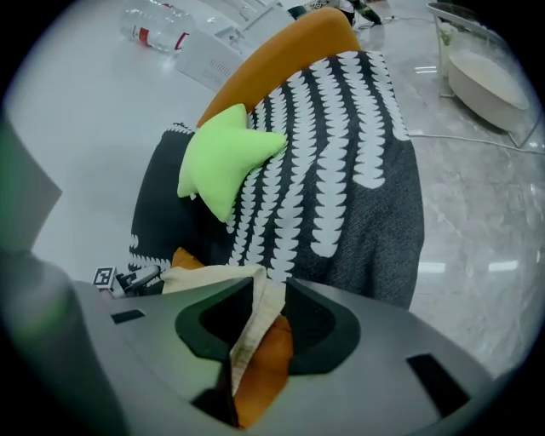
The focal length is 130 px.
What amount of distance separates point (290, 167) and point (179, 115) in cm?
65.2

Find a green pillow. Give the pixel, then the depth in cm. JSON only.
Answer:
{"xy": [224, 157], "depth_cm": 24.9}

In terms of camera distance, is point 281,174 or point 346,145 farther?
point 281,174

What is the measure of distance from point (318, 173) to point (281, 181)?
0.265 feet

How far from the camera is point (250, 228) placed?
0.892ft

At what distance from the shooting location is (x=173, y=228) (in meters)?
0.388

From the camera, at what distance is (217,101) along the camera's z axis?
32.7 cm

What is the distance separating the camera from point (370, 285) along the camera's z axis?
0.117m

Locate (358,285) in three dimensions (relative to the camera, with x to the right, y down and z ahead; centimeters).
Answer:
(10.3, 8.2, 12.7)

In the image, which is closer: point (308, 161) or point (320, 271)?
point (320, 271)

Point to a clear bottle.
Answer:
(157, 33)

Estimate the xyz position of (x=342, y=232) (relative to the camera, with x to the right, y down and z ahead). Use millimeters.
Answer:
(90, 20, 153)

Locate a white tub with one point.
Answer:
(485,77)

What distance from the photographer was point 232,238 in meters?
0.323

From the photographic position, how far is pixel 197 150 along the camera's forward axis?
27.0 centimetres

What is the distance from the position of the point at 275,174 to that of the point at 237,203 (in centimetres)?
13.2

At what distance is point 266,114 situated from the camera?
0.292 metres

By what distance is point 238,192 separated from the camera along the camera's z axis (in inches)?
12.11

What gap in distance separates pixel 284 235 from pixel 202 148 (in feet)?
0.887
